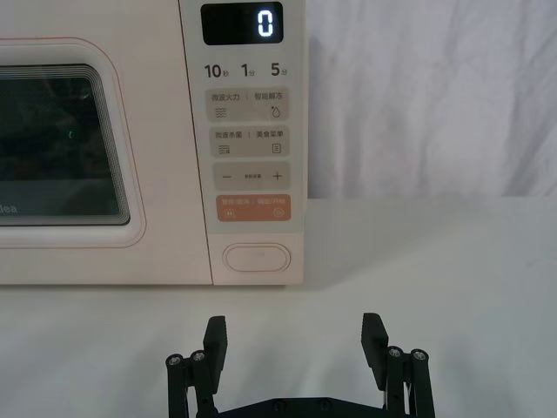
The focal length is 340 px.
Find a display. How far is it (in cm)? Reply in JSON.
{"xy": [231, 23], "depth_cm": 22.1}
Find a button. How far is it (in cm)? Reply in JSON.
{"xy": [242, 257], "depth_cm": 29.4}
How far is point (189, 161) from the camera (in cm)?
26.1
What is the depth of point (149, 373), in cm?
23.8
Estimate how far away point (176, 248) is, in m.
0.294
